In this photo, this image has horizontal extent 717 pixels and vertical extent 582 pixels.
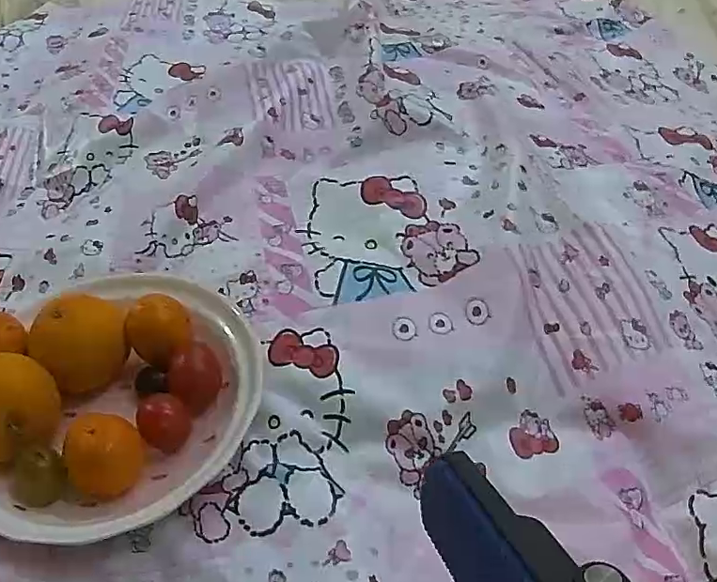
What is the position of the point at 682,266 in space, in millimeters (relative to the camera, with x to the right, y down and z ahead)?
(230, -17, 358)

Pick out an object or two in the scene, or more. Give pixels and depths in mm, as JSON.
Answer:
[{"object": "white plate", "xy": [103, 529], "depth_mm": 228}, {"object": "green fruit", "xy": [39, 475], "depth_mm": 253}]

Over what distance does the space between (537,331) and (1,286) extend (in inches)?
14.65

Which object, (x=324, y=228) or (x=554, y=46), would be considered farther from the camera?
(x=554, y=46)

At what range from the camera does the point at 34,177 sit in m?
0.494

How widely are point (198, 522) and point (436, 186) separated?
29.4cm

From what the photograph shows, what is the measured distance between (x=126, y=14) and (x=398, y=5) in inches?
15.18

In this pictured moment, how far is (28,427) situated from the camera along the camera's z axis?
0.262m

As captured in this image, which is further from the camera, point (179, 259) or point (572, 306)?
point (179, 259)

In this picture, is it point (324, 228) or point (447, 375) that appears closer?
point (447, 375)

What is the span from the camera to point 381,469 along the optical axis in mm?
287

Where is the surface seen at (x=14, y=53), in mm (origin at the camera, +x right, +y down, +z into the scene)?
(-423, -316, 606)

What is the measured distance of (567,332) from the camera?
1.079ft

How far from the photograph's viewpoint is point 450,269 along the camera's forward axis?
0.369 meters

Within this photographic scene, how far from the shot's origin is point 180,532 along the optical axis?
0.816 feet

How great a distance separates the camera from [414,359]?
320mm

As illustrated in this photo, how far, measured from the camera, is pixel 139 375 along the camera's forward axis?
0.321 m

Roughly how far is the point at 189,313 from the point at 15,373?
11.5 cm
